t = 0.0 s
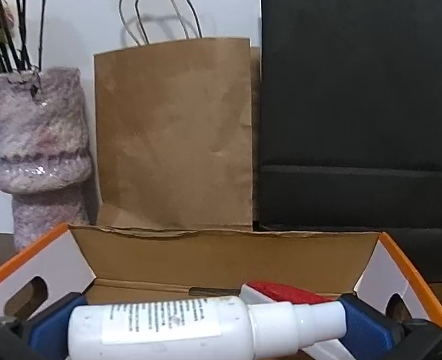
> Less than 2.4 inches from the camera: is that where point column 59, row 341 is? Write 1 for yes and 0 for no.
0
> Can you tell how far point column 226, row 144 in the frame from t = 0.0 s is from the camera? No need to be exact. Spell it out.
eighteen inches
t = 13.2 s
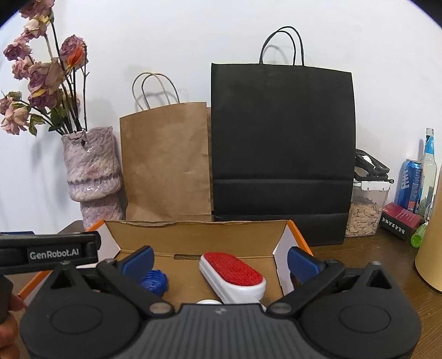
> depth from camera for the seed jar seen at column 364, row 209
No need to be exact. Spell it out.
thirteen inches
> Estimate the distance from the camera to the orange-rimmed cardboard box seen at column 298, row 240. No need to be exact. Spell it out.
ten inches
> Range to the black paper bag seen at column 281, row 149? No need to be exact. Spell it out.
twelve inches
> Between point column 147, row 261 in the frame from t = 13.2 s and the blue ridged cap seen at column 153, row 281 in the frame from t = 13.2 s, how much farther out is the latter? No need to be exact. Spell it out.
five inches
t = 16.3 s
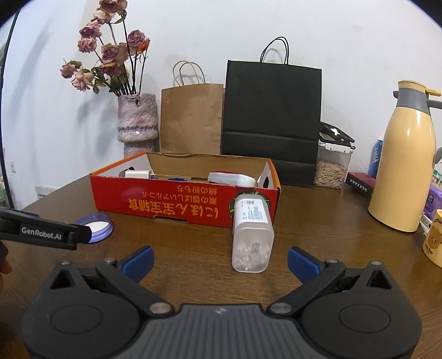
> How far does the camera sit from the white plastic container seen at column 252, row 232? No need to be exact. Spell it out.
eight inches
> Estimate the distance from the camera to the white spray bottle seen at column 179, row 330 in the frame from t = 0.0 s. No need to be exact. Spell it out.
four inches
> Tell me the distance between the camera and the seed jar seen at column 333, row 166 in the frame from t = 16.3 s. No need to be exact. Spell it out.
twenty inches
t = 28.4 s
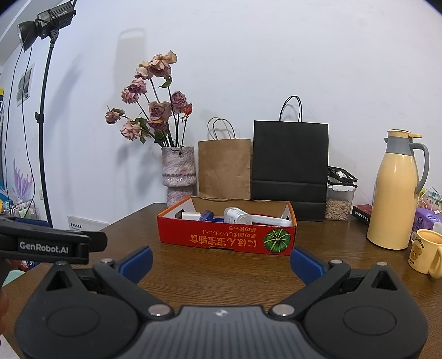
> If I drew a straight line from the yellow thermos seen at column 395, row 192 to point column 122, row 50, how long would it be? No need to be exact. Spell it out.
fifty inches
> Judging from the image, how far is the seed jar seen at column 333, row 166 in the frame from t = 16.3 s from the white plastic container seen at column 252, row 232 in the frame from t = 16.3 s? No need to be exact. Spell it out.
seventeen inches
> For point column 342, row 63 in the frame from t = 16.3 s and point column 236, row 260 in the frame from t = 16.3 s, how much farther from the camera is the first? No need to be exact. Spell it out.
nine inches
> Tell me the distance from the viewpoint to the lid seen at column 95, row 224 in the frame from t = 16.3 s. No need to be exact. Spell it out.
eleven inches
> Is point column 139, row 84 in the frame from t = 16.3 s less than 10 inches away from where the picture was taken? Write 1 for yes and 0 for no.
0
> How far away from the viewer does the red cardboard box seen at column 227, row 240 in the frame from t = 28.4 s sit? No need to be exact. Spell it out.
eighteen inches
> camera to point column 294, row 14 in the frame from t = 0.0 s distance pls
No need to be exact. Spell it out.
fifteen inches
